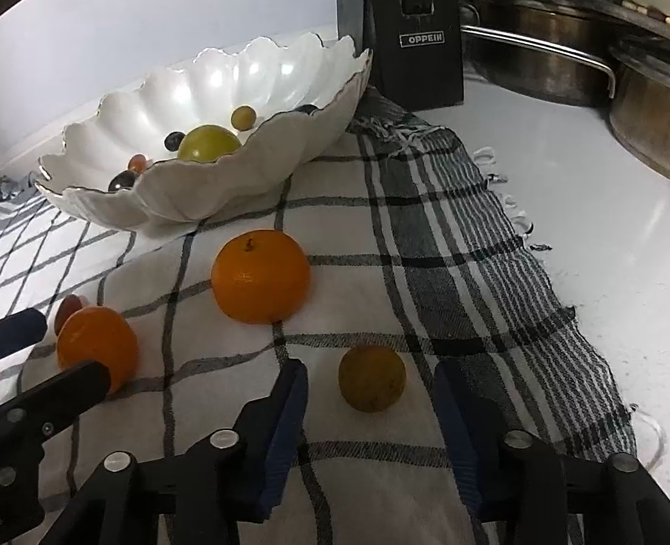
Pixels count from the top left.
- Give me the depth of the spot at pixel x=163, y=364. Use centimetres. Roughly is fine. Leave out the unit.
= 17
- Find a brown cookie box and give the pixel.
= can't see any brown cookie box
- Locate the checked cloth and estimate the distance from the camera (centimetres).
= x=425, y=238, 20 centimetres
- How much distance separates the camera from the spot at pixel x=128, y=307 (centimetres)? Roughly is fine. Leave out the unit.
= 20
